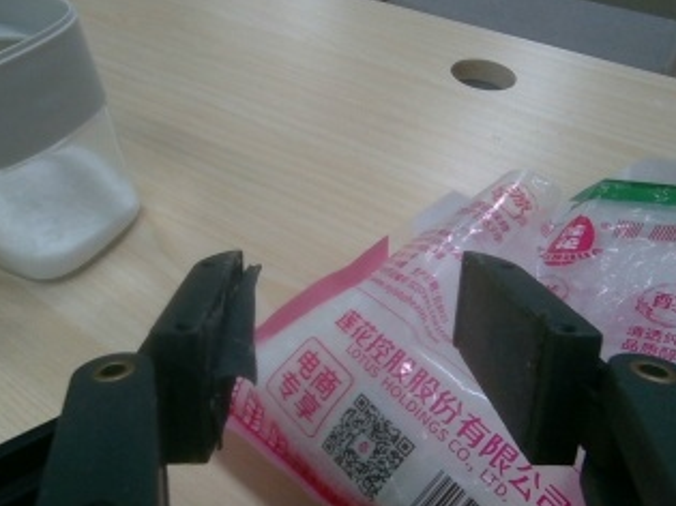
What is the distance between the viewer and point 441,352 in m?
0.138

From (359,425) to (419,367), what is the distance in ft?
0.078

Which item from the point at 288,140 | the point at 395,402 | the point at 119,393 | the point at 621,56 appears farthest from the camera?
the point at 621,56

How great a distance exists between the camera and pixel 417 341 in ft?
0.461

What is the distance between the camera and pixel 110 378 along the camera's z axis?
64mm

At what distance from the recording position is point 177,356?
0.068m

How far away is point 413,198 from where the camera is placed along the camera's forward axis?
27.0cm

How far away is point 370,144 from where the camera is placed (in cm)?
30.3

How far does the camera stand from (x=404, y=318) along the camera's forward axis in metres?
0.148

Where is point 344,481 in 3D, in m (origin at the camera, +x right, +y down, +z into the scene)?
(0.002, 0.066, 0.133)

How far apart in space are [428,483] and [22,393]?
162 mm

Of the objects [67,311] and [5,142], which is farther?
[67,311]

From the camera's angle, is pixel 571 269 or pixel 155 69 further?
pixel 155 69

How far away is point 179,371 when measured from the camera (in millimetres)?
68

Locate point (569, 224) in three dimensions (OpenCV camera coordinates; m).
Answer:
(0.100, -0.012, 0.208)

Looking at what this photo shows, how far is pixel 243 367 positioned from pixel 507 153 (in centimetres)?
26.8

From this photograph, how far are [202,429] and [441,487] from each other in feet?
0.242

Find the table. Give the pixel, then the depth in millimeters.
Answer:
(284, 125), 313 millimeters
